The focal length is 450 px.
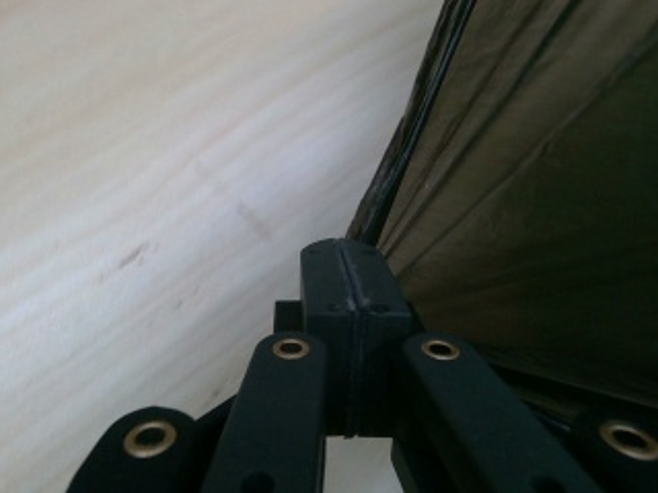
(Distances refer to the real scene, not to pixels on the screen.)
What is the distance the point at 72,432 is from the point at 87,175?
3.81 inches

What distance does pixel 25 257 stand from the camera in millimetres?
156

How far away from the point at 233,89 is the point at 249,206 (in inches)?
2.42

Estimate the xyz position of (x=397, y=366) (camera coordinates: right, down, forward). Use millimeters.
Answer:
(12, 20, 77)

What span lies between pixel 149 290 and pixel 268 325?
0.148 ft

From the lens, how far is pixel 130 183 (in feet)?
0.571

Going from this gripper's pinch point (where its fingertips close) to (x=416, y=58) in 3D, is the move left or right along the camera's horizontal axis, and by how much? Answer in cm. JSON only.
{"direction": "right", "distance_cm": 4.1}

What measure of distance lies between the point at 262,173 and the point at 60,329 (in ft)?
0.312

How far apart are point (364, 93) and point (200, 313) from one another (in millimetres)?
126

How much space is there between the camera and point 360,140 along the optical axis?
0.650 ft

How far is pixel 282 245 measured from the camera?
172 millimetres

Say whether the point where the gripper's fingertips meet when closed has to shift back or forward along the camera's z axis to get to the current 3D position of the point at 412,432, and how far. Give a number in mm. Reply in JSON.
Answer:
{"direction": "back", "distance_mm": 40}

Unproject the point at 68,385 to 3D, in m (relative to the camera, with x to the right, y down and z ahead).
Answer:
(-0.086, 0.046, 0.141)

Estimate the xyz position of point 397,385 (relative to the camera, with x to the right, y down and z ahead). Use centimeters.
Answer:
(1.2, 2.4, 7.8)

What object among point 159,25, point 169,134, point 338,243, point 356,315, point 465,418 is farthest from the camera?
point 159,25

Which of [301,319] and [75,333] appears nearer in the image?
[301,319]

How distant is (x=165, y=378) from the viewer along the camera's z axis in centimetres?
14.6

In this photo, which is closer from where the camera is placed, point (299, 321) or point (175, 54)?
point (299, 321)

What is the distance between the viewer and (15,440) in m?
0.132

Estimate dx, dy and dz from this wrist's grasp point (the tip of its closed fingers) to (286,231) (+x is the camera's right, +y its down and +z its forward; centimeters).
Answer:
(-1.8, -1.4, 6.1)

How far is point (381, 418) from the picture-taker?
84 millimetres

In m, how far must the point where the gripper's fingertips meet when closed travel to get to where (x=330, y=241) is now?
0.020

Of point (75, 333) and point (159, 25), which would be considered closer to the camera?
point (75, 333)

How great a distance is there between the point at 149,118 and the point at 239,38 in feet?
0.208

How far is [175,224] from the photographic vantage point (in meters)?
0.170

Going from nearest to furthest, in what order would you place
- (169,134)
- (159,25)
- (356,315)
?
(356,315) → (169,134) → (159,25)

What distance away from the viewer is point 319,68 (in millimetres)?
213
